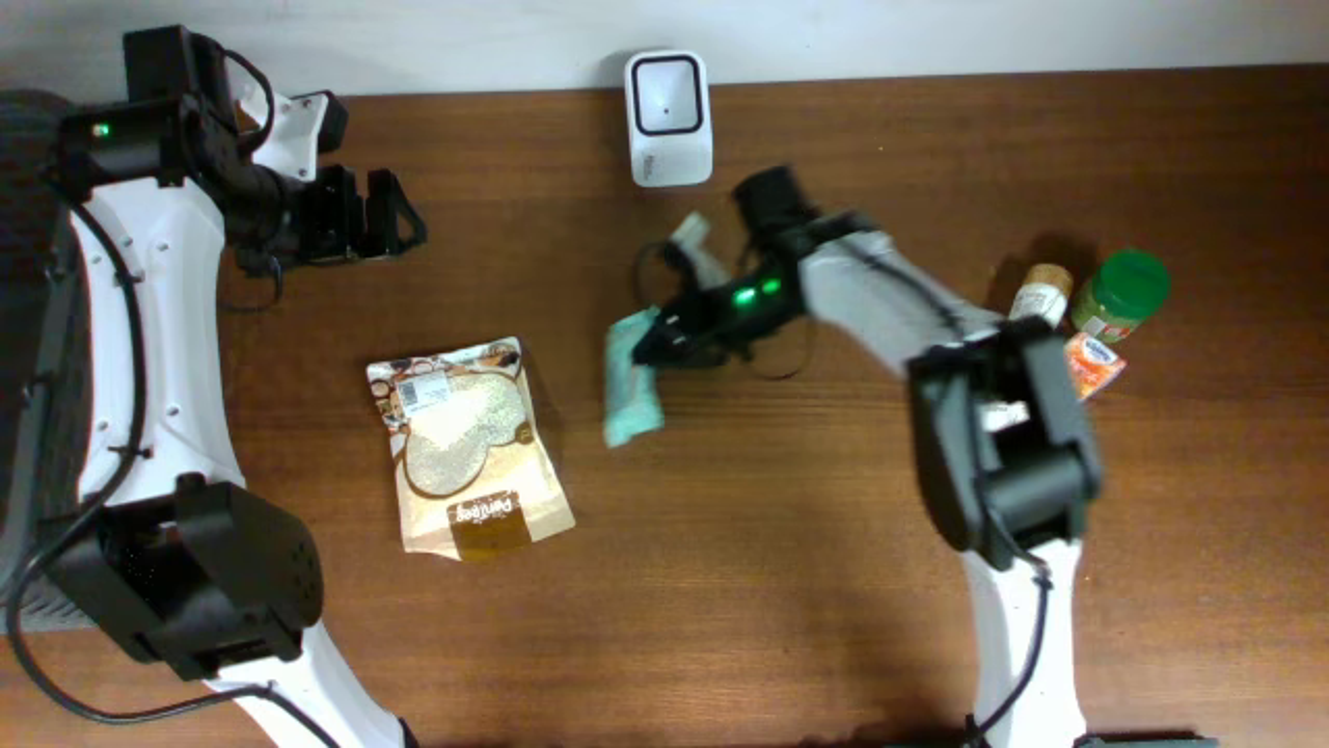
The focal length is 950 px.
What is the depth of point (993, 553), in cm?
56.6
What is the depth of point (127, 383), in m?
0.47
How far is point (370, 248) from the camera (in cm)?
69.5
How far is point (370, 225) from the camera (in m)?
0.70
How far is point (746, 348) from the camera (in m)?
0.89
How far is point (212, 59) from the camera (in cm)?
61.9
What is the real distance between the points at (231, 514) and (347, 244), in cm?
28.3
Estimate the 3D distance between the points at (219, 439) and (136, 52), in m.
0.27
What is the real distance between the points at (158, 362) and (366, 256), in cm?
23.8
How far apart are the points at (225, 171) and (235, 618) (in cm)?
25.7
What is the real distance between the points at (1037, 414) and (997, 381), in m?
0.03
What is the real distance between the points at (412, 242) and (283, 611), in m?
0.34
